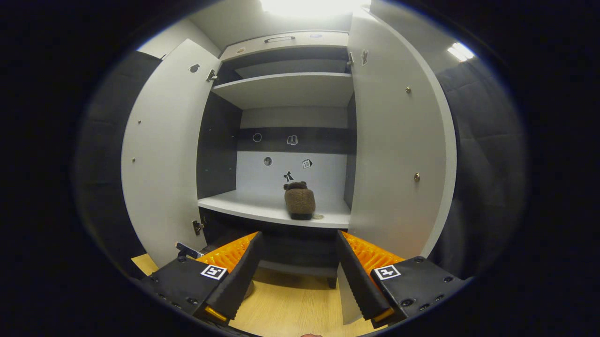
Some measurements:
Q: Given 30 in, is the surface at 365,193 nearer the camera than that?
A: yes
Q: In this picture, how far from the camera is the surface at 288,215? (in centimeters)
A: Roughly 40 cm.
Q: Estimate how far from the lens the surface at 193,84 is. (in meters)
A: 0.30 m or so.
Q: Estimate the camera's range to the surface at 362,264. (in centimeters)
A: Somewhere near 8 cm.
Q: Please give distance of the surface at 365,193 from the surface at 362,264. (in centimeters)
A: The distance is about 21 cm.
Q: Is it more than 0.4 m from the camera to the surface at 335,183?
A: yes
